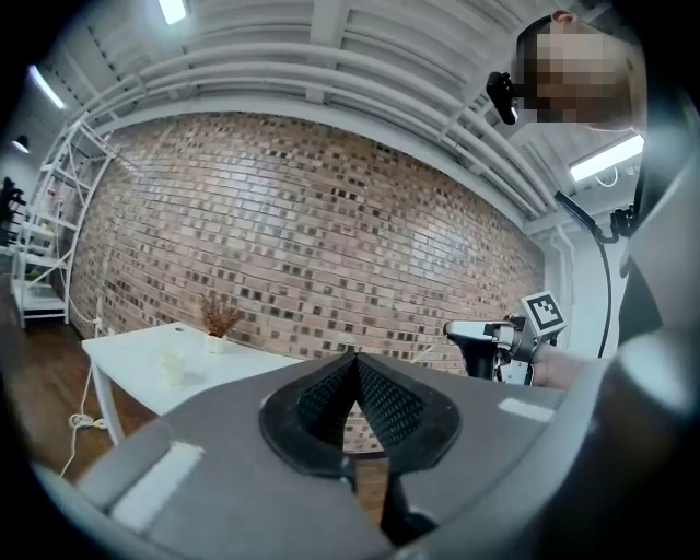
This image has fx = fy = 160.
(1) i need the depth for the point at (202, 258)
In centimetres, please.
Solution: Approximately 76.0 centimetres.
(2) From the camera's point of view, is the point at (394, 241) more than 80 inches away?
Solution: No.
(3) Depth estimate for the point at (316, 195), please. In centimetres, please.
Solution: Approximately 95.2 centimetres.
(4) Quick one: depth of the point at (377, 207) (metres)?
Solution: Approximately 1.038 metres.
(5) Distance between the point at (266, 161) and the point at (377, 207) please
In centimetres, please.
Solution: Approximately 81.4 centimetres.
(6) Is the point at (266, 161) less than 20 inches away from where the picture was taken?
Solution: No.
